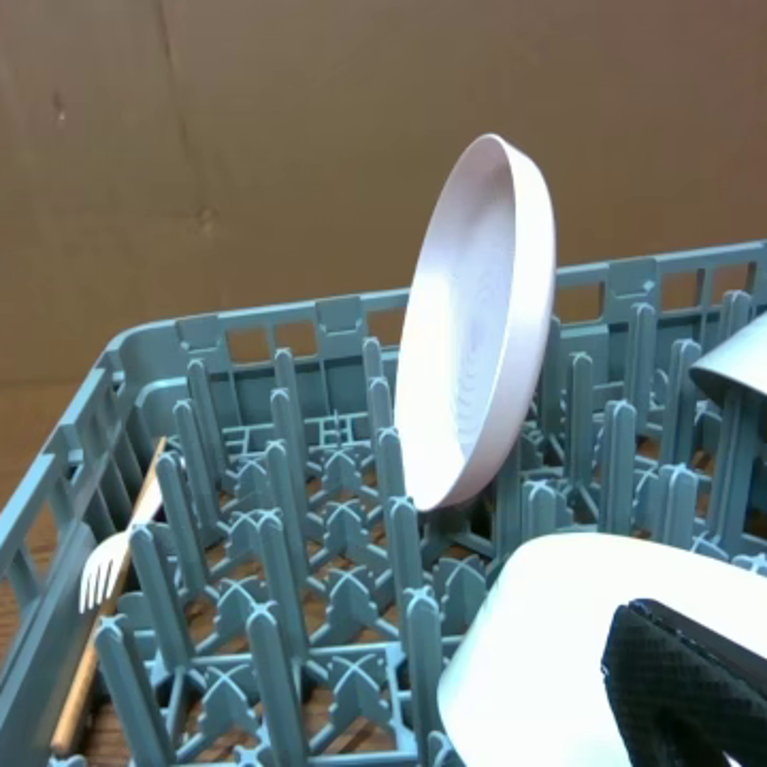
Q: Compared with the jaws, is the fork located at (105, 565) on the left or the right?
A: Left.
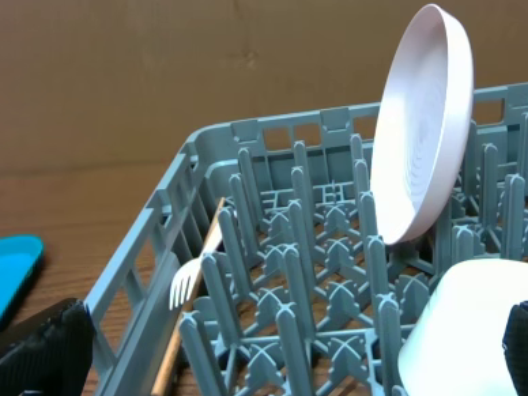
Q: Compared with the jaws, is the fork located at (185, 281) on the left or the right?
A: Left.
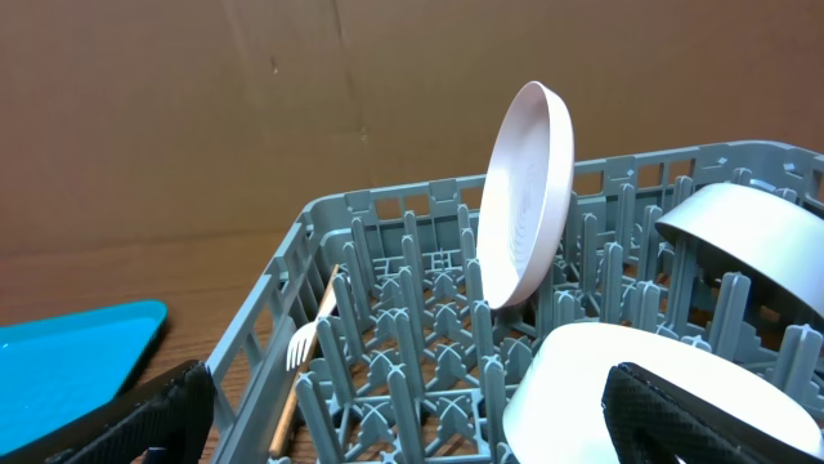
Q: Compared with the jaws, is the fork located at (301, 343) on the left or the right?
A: Left.
